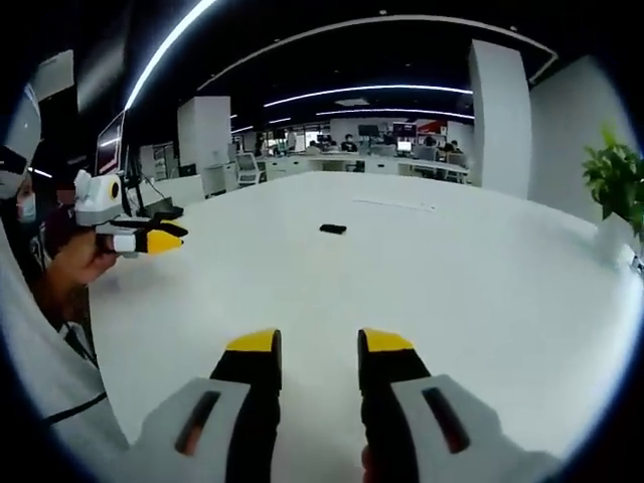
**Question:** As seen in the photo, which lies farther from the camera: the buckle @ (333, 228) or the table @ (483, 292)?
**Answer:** buckle

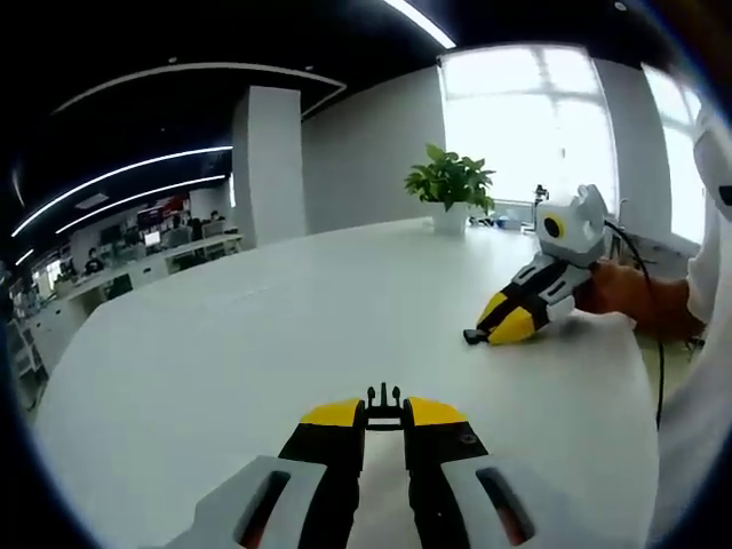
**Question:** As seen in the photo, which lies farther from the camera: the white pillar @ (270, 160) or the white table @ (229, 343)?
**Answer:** white pillar

